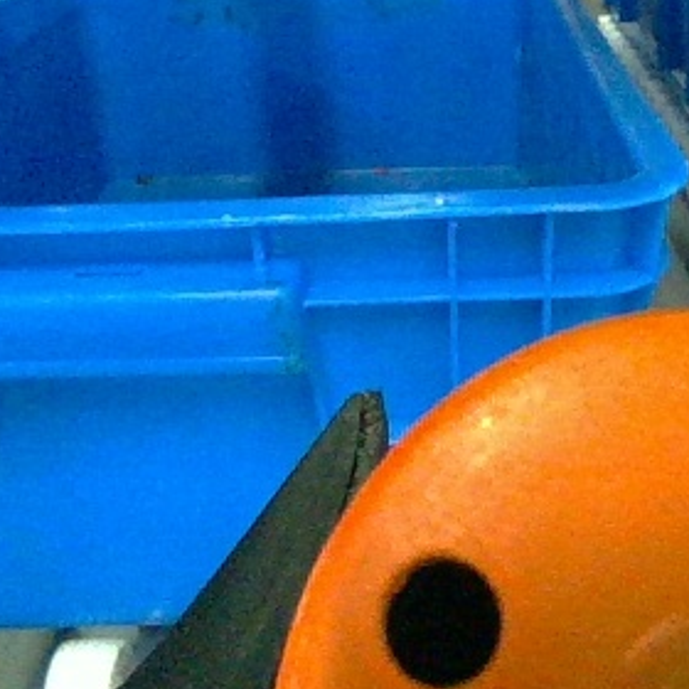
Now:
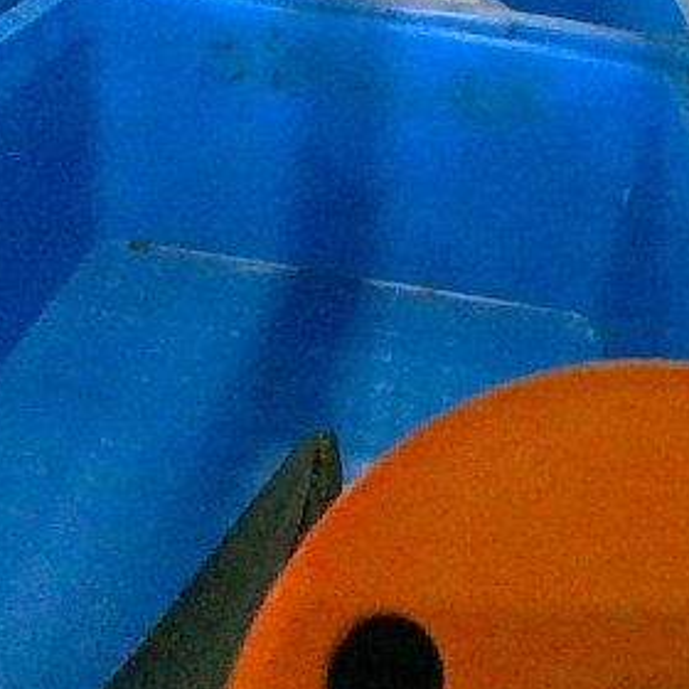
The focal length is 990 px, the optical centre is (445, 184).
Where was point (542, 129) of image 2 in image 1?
[441, 14]
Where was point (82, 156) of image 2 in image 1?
[86, 105]
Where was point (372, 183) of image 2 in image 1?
[319, 88]
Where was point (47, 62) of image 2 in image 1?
[48, 20]
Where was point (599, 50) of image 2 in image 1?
out of view
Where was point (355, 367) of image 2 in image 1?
hidden
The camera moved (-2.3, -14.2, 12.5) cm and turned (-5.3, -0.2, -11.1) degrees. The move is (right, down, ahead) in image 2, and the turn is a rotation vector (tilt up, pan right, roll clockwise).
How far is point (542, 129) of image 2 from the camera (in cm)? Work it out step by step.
Same point in image 1: (441, 14)
Lens distortion: small
With the camera's turn undone = (441, 14) rotated by (5.3, 0.2, 11.1) degrees = (487, -79)
Parallax in y = -79 - 129 = -208 px
Pixels from centre = -79 - 184 = -263 px
Depth = (focal length * move down - pixels from centre * move ahead) / parallax = (990 * (-14.2) - (-263) * 12.5) / (-208) = (-14058 - (-3287.5)) / (-208) = -10770.5 / (-208) = 51.8 cm
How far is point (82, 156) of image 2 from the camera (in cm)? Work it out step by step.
Same point in image 1: (86, 105)
Lens distortion: small
With the camera's turn undone = (86, 105) rotated by (5.3, 0.2, 11.1) degrees = (116, -56)
Parallax in y = -56 - 156 = -212 px
Pixels from centre = -56 - 184 = -240 px
Depth = (focal length * move down - pixels from centre * move ahead) / parallax = (990 * (-14.2) - (-240) * 12.5) / (-212) = (-14058 - (-3000)) / (-212) = -11058 / (-212) = 52.2 cm
